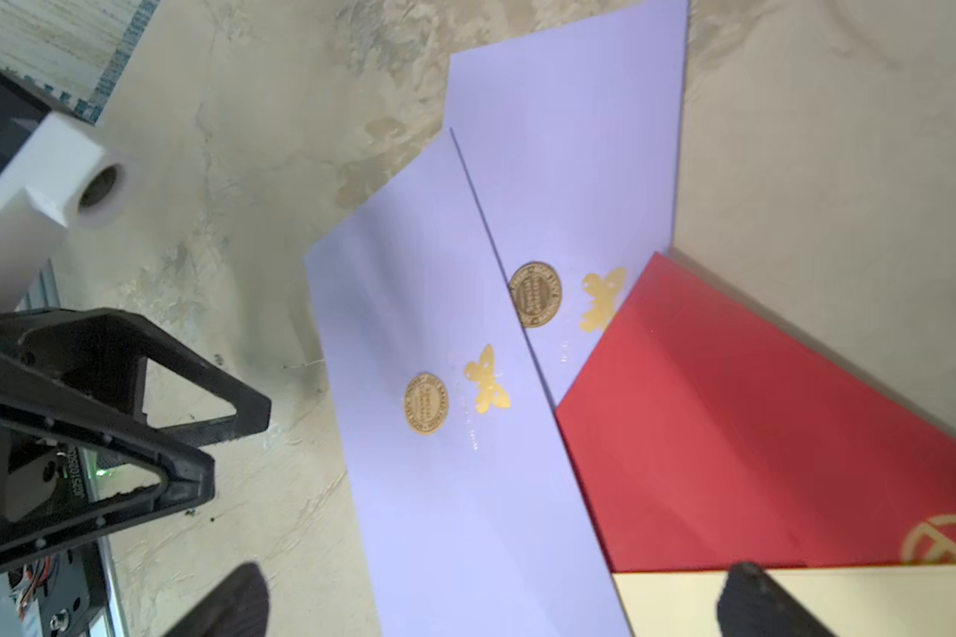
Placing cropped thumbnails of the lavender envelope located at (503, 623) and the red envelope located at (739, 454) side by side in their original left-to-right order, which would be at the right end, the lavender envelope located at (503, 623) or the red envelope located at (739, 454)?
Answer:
The red envelope
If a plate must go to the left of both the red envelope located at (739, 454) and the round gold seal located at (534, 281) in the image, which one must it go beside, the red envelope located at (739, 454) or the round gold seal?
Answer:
The round gold seal
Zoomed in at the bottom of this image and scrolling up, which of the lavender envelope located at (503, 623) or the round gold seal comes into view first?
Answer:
The lavender envelope
